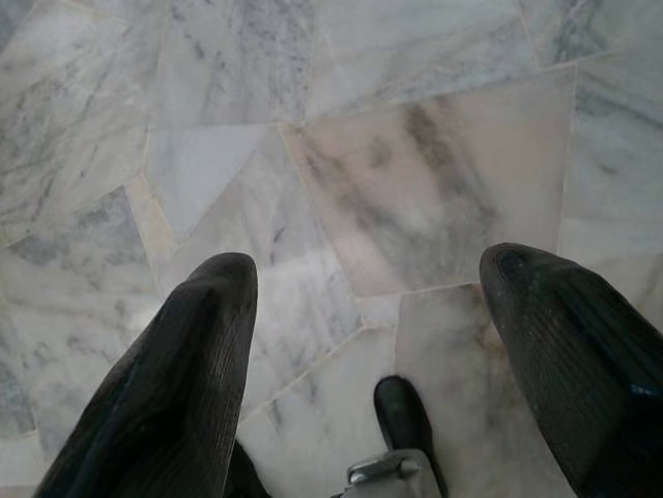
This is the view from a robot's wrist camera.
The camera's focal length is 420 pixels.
how far is point (49, 419) from point (509, 333) in real life
Give it in inches.
=> Approximately 37.0 inches.
What is the depth separation between point (509, 333) and point (49, 419), the farther of the two, in inches?
=> About 27.1 inches further away.
What's the camera depth reading for point (352, 391), in inches?
=> Looks like 26.4 inches.
How far is point (602, 213) located from point (536, 53), in inches?
=> approx 10.9 inches
depth from camera for point (536, 53)
Give it in inches.
=> Roughly 26.7 inches from the viewpoint.
Please report the distance between the lens and point (326, 393). Give it in inches.
=> Somewhere near 26.7 inches.
